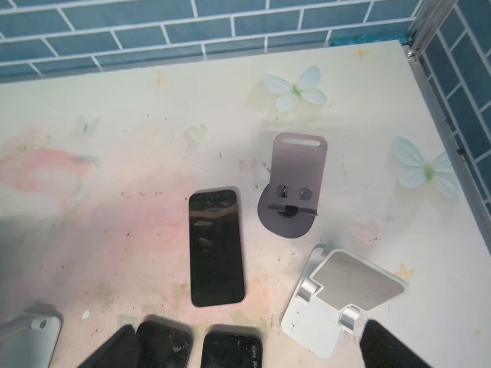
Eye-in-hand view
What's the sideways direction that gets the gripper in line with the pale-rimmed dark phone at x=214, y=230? left
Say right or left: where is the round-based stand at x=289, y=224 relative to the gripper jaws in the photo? right
